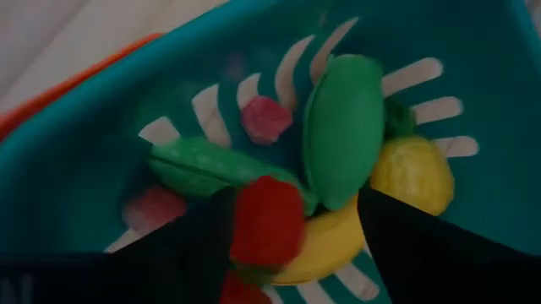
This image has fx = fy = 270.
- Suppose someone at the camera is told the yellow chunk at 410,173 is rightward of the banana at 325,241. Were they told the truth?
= yes
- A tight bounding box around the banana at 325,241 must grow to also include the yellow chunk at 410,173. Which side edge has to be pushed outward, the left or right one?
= right
